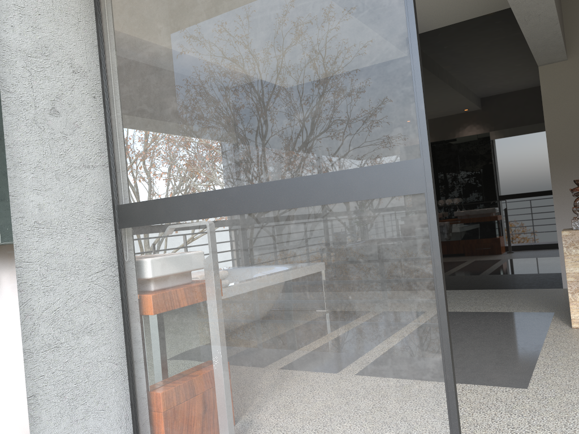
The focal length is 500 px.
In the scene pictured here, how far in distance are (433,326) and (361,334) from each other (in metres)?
0.62

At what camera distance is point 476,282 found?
5.61 meters

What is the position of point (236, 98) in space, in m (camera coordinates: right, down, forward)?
(-0.40, -0.85, 3.76)

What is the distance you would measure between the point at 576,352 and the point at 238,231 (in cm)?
288

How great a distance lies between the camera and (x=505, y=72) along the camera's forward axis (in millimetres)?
5382

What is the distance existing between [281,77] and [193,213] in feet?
6.55

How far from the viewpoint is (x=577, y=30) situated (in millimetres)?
5024

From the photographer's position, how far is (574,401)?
2.30m

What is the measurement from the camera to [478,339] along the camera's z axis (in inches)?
139

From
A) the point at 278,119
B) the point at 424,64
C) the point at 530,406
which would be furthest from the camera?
the point at 424,64

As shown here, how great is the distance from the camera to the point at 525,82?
17.3 ft

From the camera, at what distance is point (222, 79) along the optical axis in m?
3.75

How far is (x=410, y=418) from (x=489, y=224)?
10.1 ft

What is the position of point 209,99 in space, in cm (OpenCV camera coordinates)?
(-58, -82, 364)

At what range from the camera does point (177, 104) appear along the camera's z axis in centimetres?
366

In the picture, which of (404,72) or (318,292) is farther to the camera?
(404,72)

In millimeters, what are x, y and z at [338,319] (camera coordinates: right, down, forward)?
(134, 292, 1362)

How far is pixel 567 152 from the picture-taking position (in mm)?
5098

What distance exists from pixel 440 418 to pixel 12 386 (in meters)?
2.44

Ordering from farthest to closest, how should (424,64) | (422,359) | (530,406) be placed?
(424,64)
(422,359)
(530,406)

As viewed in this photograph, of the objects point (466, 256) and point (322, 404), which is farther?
point (466, 256)

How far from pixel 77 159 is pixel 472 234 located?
4.72 m

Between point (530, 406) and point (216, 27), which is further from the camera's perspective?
point (216, 27)
